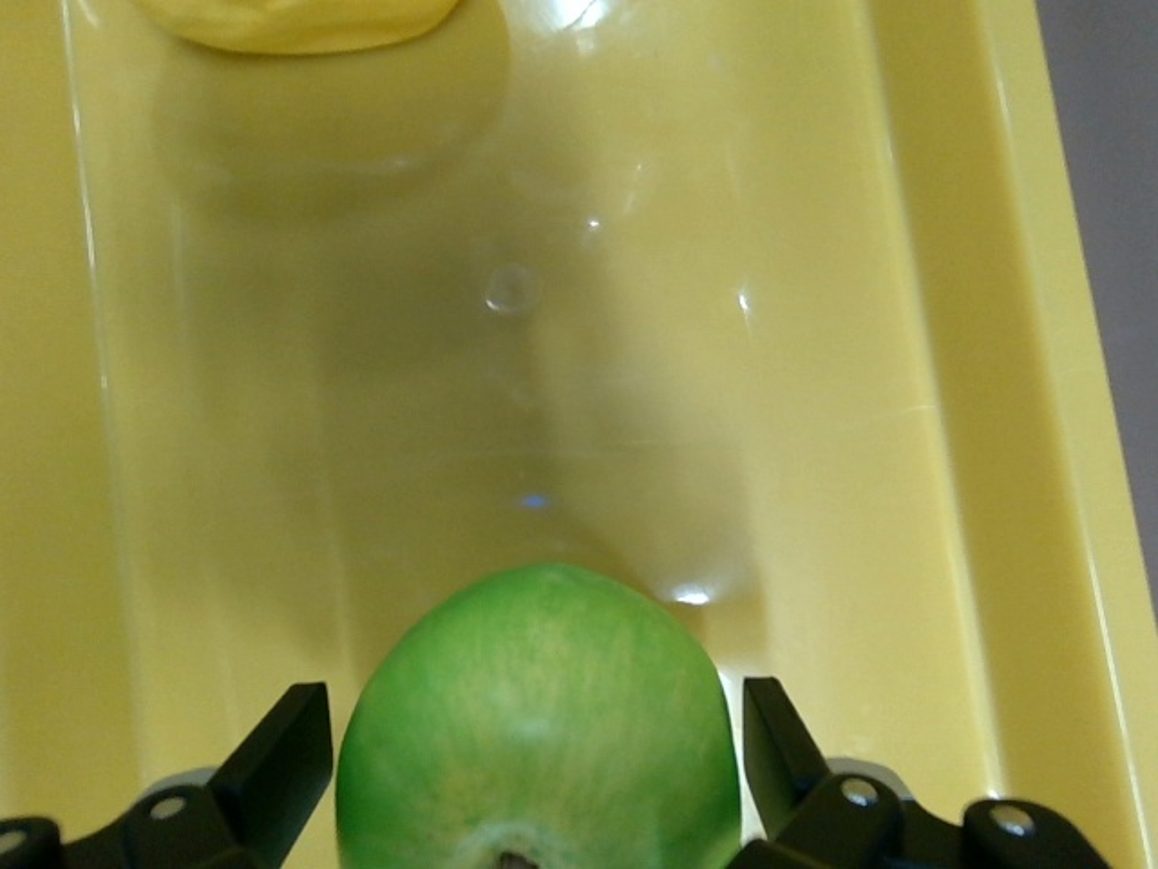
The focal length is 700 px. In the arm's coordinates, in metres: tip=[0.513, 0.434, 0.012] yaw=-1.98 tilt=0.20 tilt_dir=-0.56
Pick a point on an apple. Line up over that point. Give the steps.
Apple: pixel (545, 728)
Where the gripper would land: (537, 692)
Offset right in the picture ≈ 0.003 m
Offset up in the picture ≈ 0.010 m (as if seen from straight overhead; perspective puts the point's pixel below the landing spot)
Picture right, in the arm's axes = (cos(yaw), sin(yaw)) = (cos(-1.98), sin(-1.98)) = (-0.398, -0.917)
Picture up, in the arm's axes = (-sin(yaw), cos(yaw)) = (0.917, -0.398)
Move = offset right × picture right + offset up × picture up = 0.003 × (-0.398, -0.917) + 0.010 × (0.917, -0.398) = (0.008, -0.007) m
New position = tip + move = (0.513, 0.434) + (0.008, -0.007) = (0.521, 0.427) m
Distance to move = √(0.008² + (-0.007)²) = 0.011 m
Already lined up (within 0.02 m)? 0.011 < 0.02, so yes
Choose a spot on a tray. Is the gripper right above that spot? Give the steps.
Tray: pixel (690, 299)
Where the gripper would land: (537, 692)
Offset right in the picture ≈ 0.041 m
Offset up in the picture ≈ 0.096 m
Picture right, in the arm's axes = (cos(yaw), sin(yaw)) = (cos(-1.98), sin(-1.98)) = (-0.398, -0.917)
Picture up, in the arm's axes = (-sin(yaw), cos(yaw)) = (0.917, -0.398)
Move = offset right × picture right + offset up × picture up = 0.041 × (-0.398, -0.917) + 0.096 × (0.917, -0.398) = (0.072, -0.076) m
New position = tip + move = (0.513, 0.434) + (0.072, -0.076) = (0.585, 0.358) m
Distance to move = √(0.072² + (-0.076)²) = 0.105 m
Lined up (within 0.02 m)? 0.105 ≥ 0.02, so no
